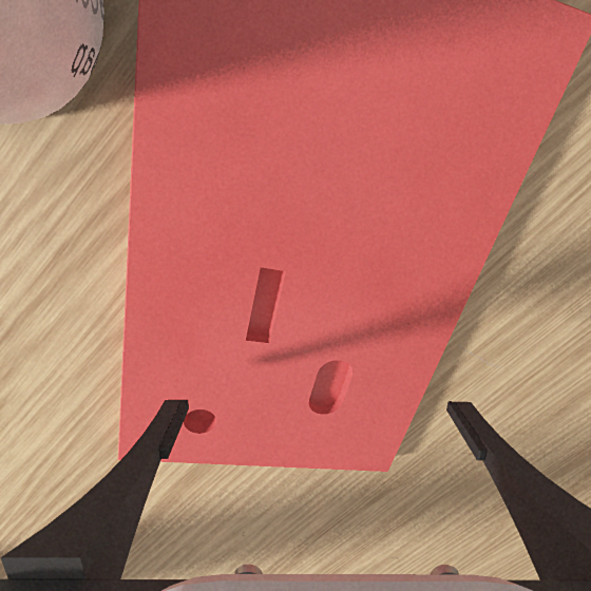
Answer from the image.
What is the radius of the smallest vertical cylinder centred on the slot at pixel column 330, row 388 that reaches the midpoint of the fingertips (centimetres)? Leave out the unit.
1.6
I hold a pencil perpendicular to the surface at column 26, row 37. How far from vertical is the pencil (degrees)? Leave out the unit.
90
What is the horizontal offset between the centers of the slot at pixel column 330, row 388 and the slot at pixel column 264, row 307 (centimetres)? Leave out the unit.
4.9
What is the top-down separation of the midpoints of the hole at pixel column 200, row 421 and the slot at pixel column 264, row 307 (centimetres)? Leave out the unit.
6.1
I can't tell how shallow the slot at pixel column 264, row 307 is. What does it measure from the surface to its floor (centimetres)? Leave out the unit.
0.6
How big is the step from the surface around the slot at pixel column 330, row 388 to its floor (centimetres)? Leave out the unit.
0.5
